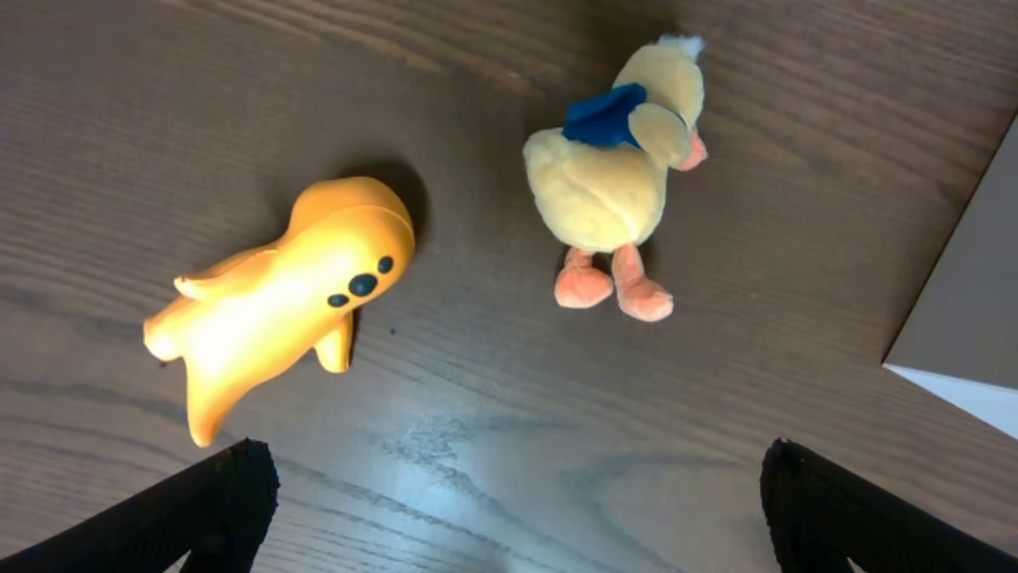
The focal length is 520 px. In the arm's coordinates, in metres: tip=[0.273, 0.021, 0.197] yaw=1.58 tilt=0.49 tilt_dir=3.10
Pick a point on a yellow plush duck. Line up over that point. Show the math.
Yellow plush duck: pixel (598, 159)
Going straight down, the gripper lands at: (501, 355)
Gap right in the image ≈ 0.045 m
Gap up in the image ≈ 0.099 m
Image right, in the arm's axes = (cos(yaw), sin(yaw)) = (cos(1.58), sin(1.58)) = (-0.009, 1.000)
Image up, in the arm's axes = (-sin(yaw), cos(yaw)) = (-1.000, -0.009)
Move = gap right × image right + gap up × image up = 0.045 × (-0.009, 1.000) + 0.099 × (-1.000, -0.009) = (-0.099, 0.044) m
Target = tip + move = (0.273, 0.021) + (-0.099, 0.044) = (0.174, 0.065) m
Distance to move = √((-0.099)² + 0.044²) = 0.108 m
Lined up before moving (within 0.02 m)? 0.108 ≥ 0.02, so no
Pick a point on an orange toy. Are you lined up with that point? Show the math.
Orange toy: pixel (266, 307)
Going straight down, the gripper lands at: (501, 355)
Gap right in the image ≈ -0.110 m
Gap up in the image ≈ 0.027 m
Image right, in the arm's axes = (cos(yaw), sin(yaw)) = (cos(1.58), sin(1.58)) = (-0.009, 1.000)
Image up, in the arm's axes = (-sin(yaw), cos(yaw)) = (-1.000, -0.009)
Move = gap right × image right + gap up × image up = -0.110 × (-0.009, 1.000) + 0.027 × (-1.000, -0.009) = (-0.026, -0.110) m
Target = tip + move = (0.273, 0.021) + (-0.026, -0.110) = (0.247, -0.089) m
Distance to move = √((-0.026)² + (-0.110)²) = 0.113 m
Lined up (within 0.02 m)? 0.113 ≥ 0.02, so no
